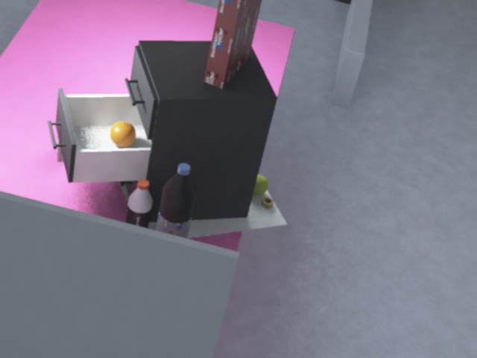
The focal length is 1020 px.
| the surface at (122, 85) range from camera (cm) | 337 |
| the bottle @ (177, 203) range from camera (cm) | 262 |
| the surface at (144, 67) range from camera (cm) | 272 |
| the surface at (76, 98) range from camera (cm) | 285 |
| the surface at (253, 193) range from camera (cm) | 292 |
